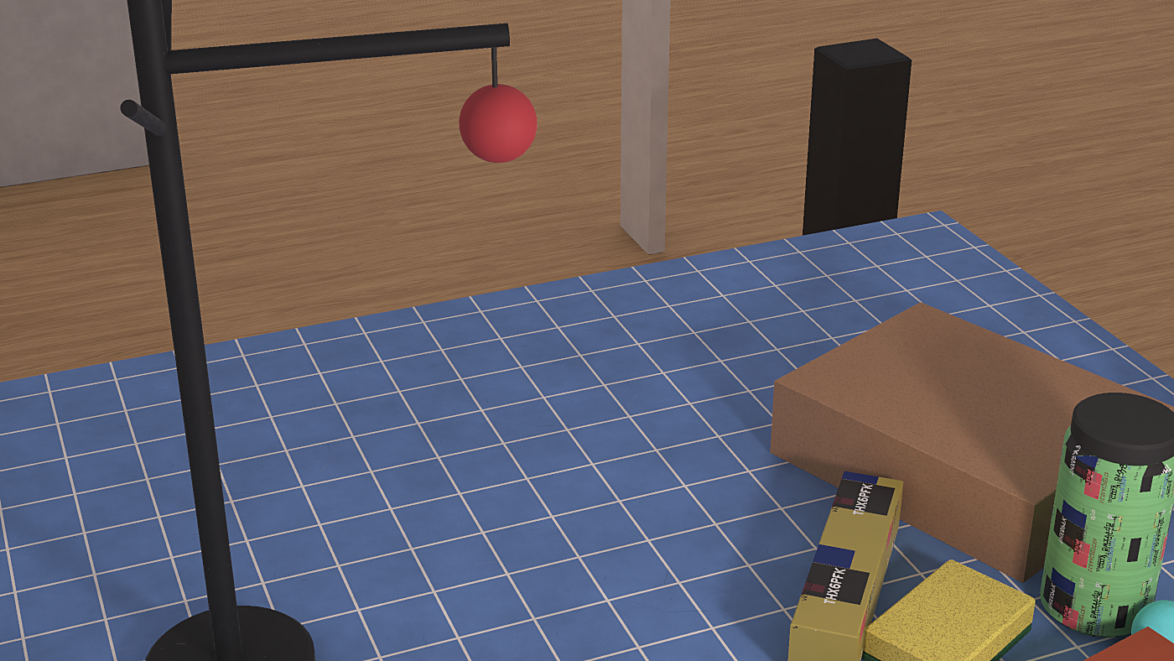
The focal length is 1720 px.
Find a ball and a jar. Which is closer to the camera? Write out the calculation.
Ball: pixel (498, 123), depth ≈ 91.9 cm
Jar: pixel (1109, 513), depth ≈ 106.9 cm
Compare the depths: 91.9 < 106.9
Answer: ball
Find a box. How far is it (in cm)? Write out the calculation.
Position in the image: (847, 570)
Opposite edges: (812, 561), (882, 581)
Size in pixels = √((882 - 812)² + (581 - 561)²) = 73 px
Actual size ≈ 4.6 cm
Depth = focal length · actual size / size in pixels = 1720 · 4.6 / 73 = 108.4 cm
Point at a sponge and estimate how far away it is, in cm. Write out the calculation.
Position in the image: (951, 620)
Opposite edges: (887, 610), (1033, 610)
Size in pixels = 1033 - 887 = 146 px
Actual size ≈ 9.5 cm
Depth = focal length · actual size / size in pixels = 1720 · 9.5 / 146 = 111.9 cm
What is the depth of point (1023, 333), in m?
1.478
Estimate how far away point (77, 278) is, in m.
3.335
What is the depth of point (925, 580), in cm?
113.1
